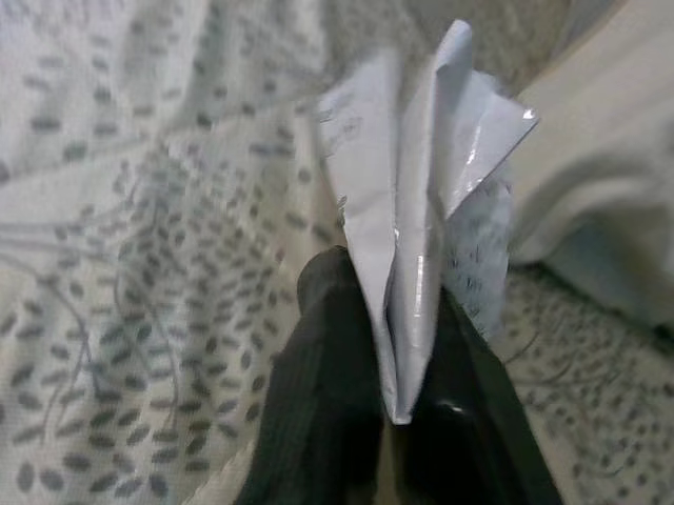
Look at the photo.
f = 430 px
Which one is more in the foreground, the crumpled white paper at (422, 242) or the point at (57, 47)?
The crumpled white paper at (422, 242)
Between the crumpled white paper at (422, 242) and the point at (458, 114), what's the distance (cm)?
3.2 cm
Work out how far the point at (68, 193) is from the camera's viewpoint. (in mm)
123 mm
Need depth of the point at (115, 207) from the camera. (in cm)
12.5 cm
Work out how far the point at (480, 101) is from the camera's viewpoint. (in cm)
8.3 cm
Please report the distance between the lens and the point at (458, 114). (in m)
0.082 m
